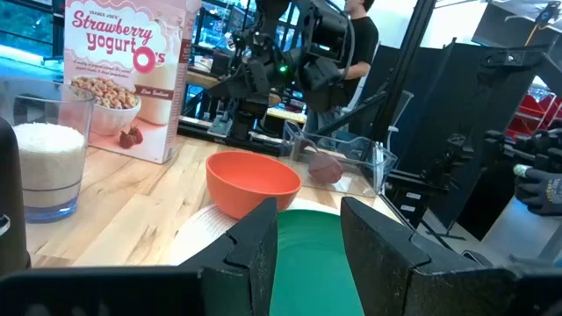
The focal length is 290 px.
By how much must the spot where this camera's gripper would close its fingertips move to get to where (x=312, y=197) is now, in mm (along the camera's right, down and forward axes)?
(50, 58, 494)

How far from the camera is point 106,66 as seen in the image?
490 millimetres

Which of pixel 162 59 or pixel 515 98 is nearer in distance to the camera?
pixel 162 59

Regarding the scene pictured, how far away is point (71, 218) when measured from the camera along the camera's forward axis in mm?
350

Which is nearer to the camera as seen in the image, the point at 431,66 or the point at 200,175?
the point at 200,175

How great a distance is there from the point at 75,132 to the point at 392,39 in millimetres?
4609

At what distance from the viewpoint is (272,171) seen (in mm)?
498

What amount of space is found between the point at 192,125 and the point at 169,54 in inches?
11.97

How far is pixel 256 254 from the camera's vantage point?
0.211 feet

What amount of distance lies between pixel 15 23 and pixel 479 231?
6170mm

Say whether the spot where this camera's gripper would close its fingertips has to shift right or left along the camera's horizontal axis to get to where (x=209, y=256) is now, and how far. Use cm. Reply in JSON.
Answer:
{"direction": "left", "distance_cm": 2.6}

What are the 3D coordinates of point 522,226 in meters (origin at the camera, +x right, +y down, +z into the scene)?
(3.046, 0.842, 3.581)

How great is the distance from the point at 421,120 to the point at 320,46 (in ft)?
11.169

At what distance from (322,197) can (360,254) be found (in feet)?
1.769

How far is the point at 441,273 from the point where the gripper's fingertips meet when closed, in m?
0.061

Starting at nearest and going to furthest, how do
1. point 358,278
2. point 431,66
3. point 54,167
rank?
point 358,278 → point 54,167 → point 431,66

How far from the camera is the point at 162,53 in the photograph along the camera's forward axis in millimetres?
496

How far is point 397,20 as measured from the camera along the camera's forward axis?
160.37 inches

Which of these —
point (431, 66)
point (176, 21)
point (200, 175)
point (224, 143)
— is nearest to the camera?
point (176, 21)

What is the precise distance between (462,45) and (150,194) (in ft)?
12.430

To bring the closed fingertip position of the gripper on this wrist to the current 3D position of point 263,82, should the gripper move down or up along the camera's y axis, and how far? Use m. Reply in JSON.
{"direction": "up", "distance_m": 0.145}

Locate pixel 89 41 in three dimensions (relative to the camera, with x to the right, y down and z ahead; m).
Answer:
(-0.326, -0.200, 0.471)

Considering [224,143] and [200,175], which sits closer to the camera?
[200,175]

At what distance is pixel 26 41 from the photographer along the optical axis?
3.761 m

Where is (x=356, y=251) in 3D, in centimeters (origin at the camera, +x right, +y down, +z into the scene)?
(2.3, 2.8, 8.8)

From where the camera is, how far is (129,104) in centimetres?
51.7

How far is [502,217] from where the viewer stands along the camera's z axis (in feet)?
9.781
